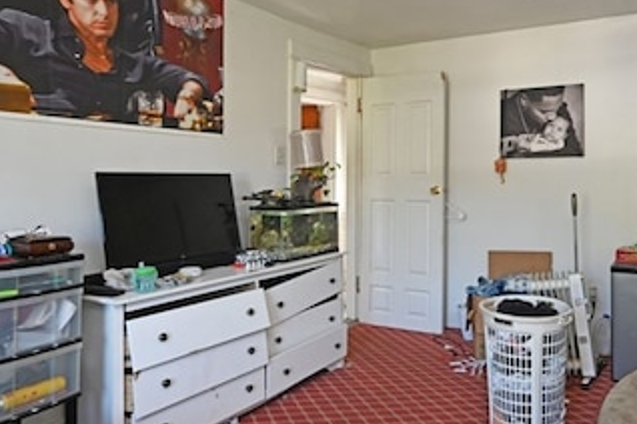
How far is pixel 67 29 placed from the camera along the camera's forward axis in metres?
2.56

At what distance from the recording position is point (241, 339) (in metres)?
2.66

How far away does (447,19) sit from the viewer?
343cm

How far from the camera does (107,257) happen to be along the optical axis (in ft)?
8.38

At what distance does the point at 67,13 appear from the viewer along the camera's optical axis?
8.37 ft

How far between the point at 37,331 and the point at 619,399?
207cm

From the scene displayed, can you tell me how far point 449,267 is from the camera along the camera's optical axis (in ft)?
13.5

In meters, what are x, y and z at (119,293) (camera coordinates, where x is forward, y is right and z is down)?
(2.34, -0.76, 0.31)

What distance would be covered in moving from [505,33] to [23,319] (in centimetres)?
336

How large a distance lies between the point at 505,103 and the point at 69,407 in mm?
3163

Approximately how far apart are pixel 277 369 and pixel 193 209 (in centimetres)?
95

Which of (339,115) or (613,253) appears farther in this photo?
(339,115)

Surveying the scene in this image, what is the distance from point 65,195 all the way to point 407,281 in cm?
249

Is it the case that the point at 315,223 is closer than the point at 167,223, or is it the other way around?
the point at 167,223

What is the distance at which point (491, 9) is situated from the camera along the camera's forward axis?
3160 millimetres

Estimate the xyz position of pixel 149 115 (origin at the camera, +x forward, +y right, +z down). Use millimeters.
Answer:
(2887, -826, -512)

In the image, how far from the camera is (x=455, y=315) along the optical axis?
4.07m

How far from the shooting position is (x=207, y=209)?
302cm

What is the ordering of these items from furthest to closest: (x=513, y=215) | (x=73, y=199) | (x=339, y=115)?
(x=339, y=115) > (x=513, y=215) > (x=73, y=199)

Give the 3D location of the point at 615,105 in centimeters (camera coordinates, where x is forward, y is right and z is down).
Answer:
(323, 207, -74)

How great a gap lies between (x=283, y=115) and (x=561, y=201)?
207 cm

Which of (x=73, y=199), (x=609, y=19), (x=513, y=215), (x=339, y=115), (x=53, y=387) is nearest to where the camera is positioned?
(x=53, y=387)
